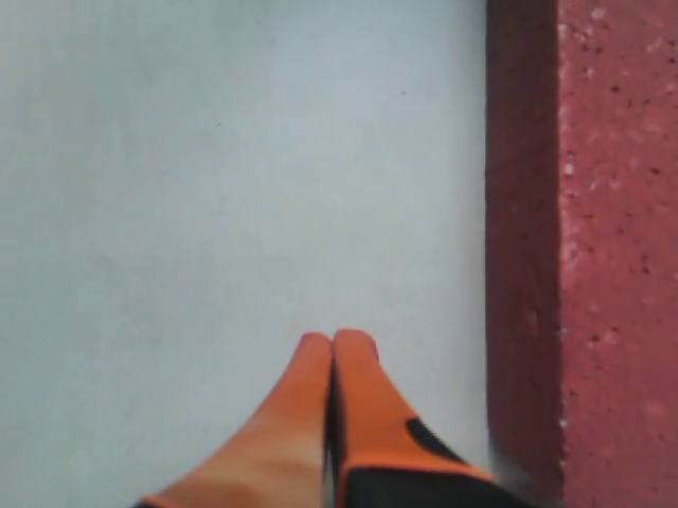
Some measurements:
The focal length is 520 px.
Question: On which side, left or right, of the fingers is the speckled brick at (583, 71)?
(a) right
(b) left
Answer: a

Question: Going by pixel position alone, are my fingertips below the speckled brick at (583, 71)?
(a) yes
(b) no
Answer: a

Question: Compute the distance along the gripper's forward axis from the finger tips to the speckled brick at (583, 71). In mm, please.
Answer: 20 mm

